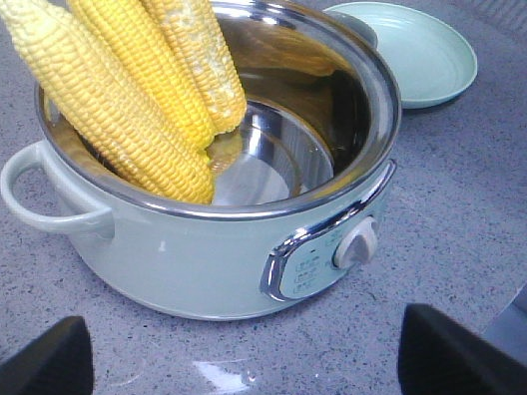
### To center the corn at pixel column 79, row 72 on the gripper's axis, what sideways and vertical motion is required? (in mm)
91 mm left / 46 mm up.

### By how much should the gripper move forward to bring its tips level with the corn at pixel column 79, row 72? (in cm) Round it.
19 cm.

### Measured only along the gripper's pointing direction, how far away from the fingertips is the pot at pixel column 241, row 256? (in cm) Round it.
15 cm.

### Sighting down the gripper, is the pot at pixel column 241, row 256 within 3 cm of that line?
No.

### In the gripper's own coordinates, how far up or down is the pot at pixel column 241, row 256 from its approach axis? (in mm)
53 mm down.

